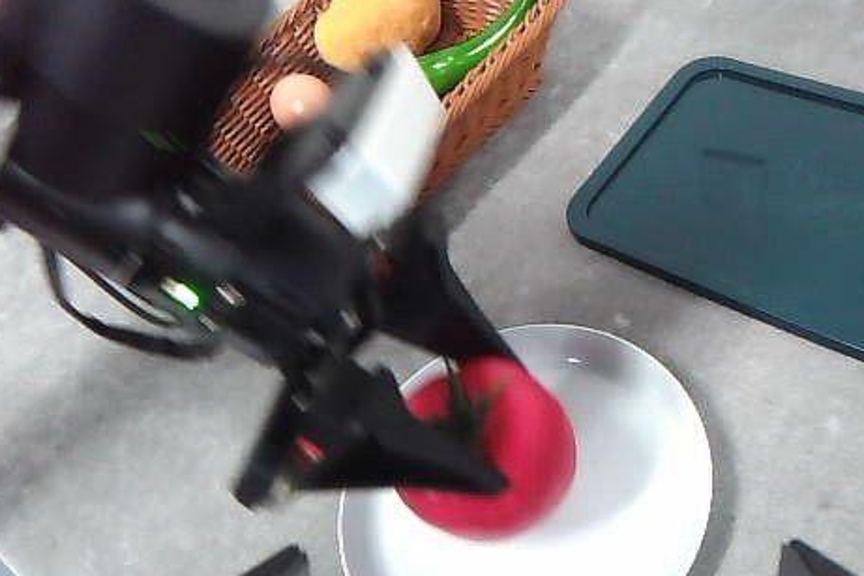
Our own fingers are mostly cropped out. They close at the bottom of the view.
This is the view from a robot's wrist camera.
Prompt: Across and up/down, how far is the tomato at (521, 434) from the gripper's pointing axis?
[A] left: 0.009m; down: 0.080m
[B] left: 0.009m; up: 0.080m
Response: [A] left: 0.009m; down: 0.080m

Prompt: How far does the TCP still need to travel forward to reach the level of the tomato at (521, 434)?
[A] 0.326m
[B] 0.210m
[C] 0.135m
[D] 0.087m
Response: [B] 0.210m

